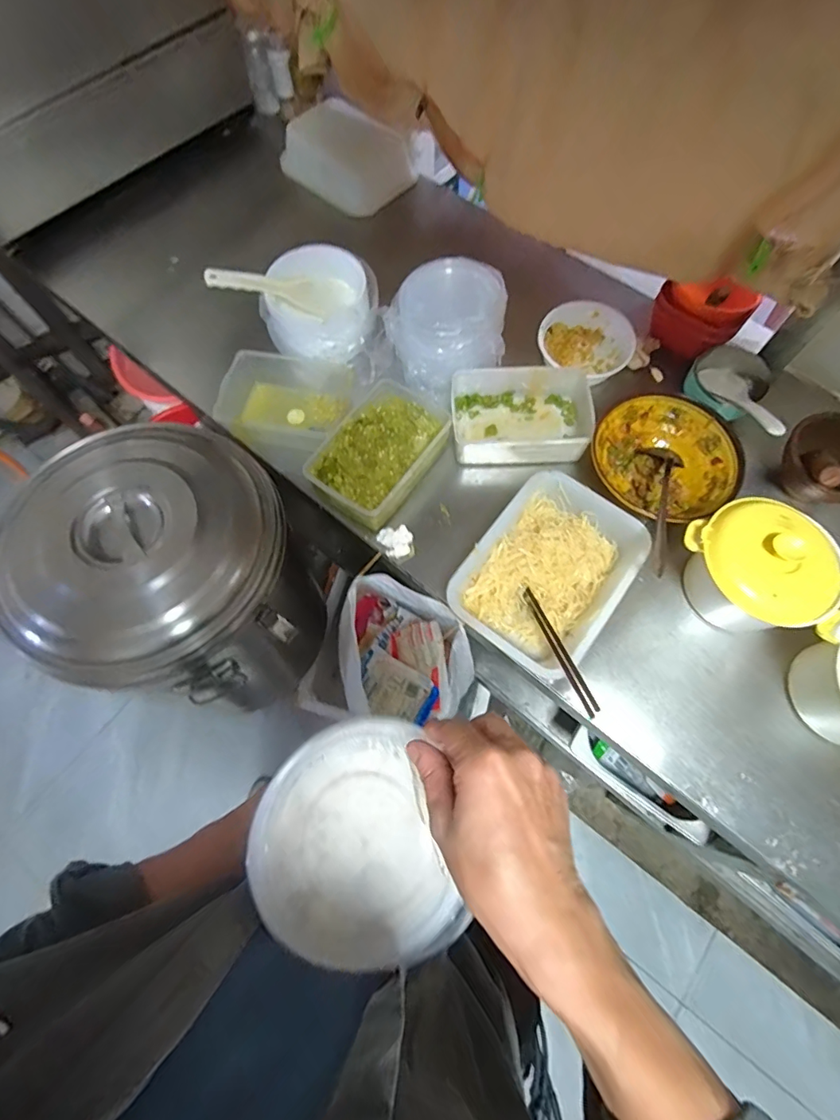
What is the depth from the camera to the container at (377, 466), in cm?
79.7
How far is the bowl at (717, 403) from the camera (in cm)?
84.6
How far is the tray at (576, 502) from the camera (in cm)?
72.8
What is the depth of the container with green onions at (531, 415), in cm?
82.8
